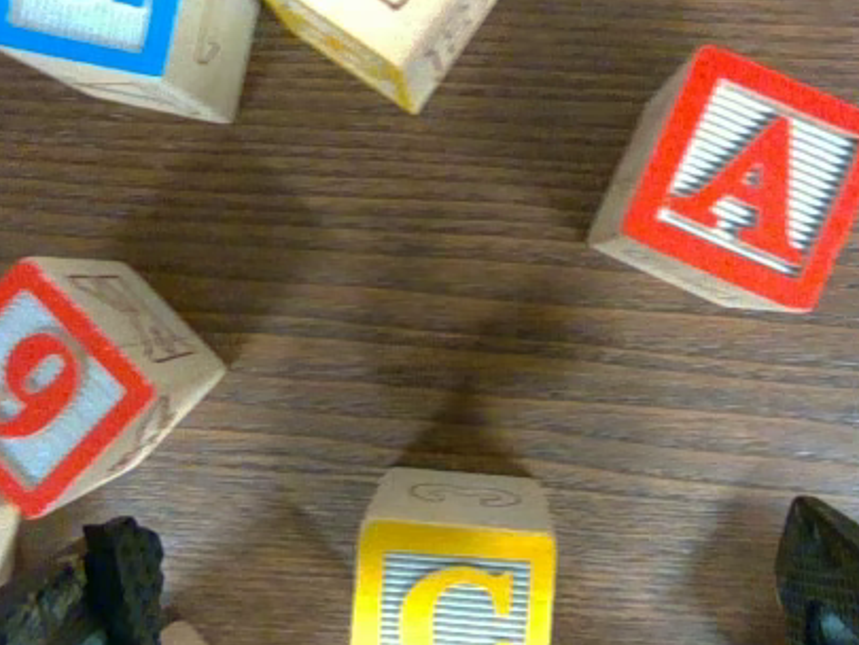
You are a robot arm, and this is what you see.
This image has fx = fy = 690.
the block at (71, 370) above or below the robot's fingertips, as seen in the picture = above
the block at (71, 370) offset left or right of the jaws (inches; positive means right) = -2.2
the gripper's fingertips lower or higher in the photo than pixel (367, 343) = lower
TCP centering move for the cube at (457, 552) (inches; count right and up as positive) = [0.1, -0.2]
